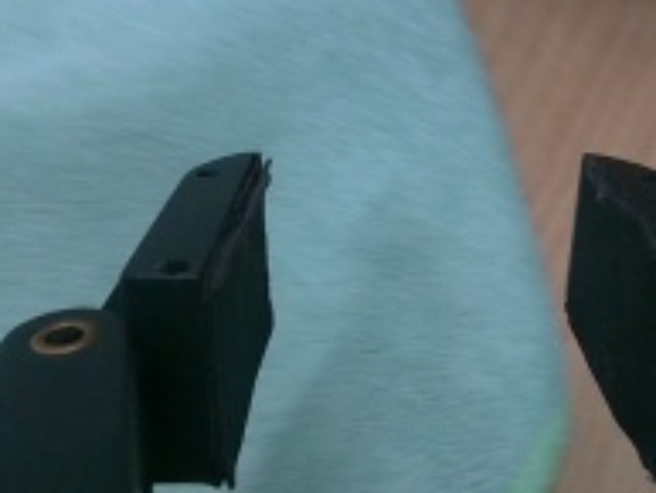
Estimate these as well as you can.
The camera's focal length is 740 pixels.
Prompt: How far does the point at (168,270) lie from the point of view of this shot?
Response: 80 millimeters

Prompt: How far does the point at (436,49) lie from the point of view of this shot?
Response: 194 millimeters

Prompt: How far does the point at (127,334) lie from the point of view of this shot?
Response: 77 millimeters

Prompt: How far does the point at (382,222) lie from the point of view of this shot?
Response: 168 millimeters

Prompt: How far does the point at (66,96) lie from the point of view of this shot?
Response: 182 millimeters

